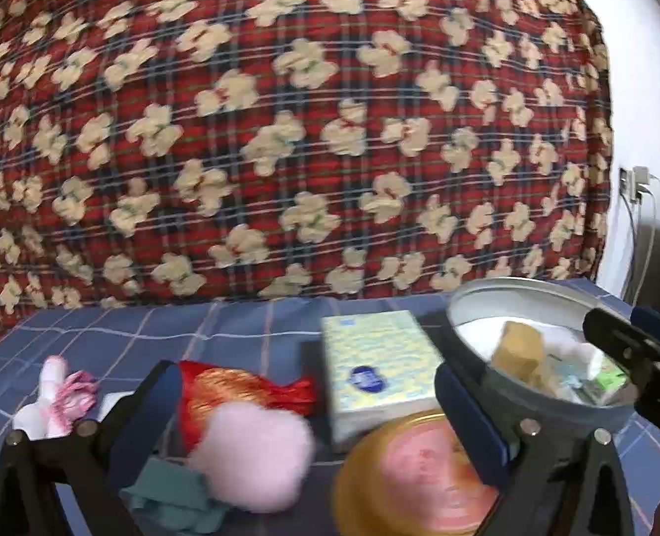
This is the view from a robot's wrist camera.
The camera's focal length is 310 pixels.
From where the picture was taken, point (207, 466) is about 14.0 cm away.
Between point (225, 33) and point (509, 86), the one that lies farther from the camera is point (509, 86).
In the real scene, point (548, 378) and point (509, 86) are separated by 47.1 cm, point to point.
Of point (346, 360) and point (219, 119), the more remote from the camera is point (219, 119).
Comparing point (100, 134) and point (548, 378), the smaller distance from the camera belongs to point (548, 378).
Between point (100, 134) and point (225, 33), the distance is 21.4 cm.
